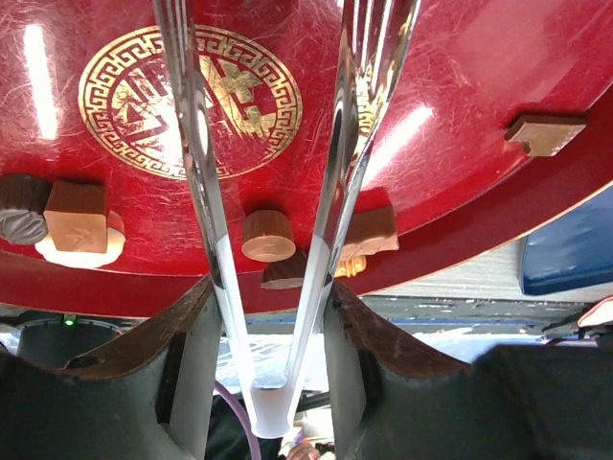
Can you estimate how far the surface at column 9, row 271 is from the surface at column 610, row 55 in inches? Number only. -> 10.6
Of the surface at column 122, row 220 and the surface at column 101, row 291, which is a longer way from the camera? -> surface at column 101, row 291
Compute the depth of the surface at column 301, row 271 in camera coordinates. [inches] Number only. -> 8.9
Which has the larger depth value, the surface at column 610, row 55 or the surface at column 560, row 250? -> surface at column 560, row 250
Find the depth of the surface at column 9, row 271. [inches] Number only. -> 8.0
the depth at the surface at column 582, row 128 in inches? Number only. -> 6.4
